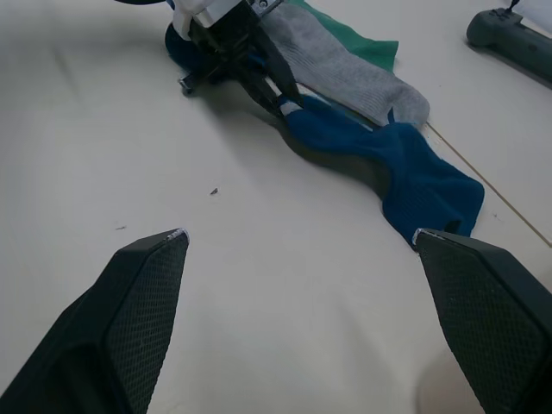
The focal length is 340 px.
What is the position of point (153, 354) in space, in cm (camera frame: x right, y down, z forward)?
(-2.7, 3.3, 7.4)

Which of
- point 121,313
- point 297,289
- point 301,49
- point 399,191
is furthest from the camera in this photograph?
point 301,49

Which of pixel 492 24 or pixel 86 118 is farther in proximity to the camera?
pixel 492 24

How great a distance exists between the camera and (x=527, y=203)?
307 millimetres

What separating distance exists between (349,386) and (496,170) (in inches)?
10.41

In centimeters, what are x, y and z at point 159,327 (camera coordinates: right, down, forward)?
(-2.7, 2.9, 7.8)

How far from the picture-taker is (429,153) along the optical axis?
0.906 feet

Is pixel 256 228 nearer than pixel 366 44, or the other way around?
pixel 256 228

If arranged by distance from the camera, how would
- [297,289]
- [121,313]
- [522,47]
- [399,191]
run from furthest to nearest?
[522,47] > [399,191] > [297,289] > [121,313]

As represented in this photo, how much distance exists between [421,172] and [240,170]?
14.6cm

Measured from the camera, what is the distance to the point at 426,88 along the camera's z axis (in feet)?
1.27

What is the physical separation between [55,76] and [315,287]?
0.26 m

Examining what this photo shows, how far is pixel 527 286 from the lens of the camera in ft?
0.21

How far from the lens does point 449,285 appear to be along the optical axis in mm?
84

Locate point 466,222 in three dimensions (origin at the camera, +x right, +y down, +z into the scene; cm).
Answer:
(15.0, 1.4, 25.9)

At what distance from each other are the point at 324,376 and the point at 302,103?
20.5cm

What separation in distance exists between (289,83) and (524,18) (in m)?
0.60

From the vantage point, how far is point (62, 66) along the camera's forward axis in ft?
0.90

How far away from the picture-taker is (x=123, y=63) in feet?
0.96

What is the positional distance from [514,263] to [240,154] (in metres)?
0.21

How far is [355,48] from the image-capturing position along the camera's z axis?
391 millimetres

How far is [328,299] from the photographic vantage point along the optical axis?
21.0 centimetres

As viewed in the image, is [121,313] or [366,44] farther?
[366,44]
